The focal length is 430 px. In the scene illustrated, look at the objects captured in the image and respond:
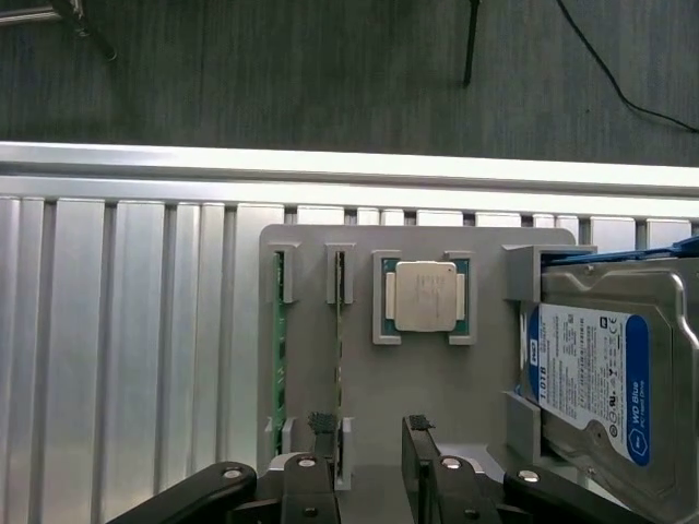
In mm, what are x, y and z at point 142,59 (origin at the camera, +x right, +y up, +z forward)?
(-540, 545, 1116)

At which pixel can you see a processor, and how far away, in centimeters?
(425,297), 26.5 centimeters

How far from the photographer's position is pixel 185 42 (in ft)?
3.681

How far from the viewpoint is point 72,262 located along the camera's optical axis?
27.9 cm

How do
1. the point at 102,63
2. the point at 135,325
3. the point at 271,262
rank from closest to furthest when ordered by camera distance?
the point at 271,262
the point at 135,325
the point at 102,63

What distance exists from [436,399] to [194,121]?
41.76 inches

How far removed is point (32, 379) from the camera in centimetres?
27.6

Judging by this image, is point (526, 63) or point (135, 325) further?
point (526, 63)

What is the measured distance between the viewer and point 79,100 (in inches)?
43.49

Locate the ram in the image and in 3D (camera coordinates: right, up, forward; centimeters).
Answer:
(340, 328), at (-0.5, -3.8, 26.7)

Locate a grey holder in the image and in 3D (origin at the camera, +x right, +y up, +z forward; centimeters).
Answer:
(425, 383), at (4.9, -7.5, 27.7)

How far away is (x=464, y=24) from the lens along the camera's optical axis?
116.0 cm

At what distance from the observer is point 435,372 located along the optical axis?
277mm

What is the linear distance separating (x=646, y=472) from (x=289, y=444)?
0.177 meters

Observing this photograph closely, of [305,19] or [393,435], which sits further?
[305,19]

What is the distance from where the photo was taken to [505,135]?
45.31 inches

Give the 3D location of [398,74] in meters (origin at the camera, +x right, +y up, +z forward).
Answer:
(0.132, 0.514, 1.144)

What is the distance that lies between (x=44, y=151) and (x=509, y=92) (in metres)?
1.155

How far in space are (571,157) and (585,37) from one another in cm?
34.5

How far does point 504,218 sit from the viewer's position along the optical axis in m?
0.289
